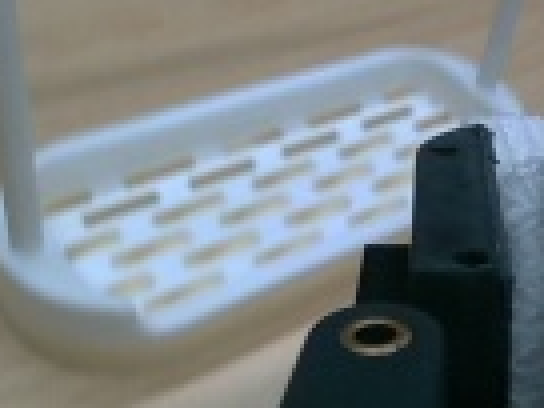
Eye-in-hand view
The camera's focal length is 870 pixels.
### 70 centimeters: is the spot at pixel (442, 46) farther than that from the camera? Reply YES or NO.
NO

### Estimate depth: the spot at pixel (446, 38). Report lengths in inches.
14.0 inches

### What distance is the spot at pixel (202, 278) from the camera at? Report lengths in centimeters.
23.6 centimeters

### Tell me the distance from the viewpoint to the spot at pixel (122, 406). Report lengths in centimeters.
22.3 centimeters

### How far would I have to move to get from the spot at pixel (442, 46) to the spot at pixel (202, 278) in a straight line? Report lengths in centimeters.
16.9 centimeters

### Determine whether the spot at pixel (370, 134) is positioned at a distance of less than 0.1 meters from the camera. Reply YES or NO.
NO

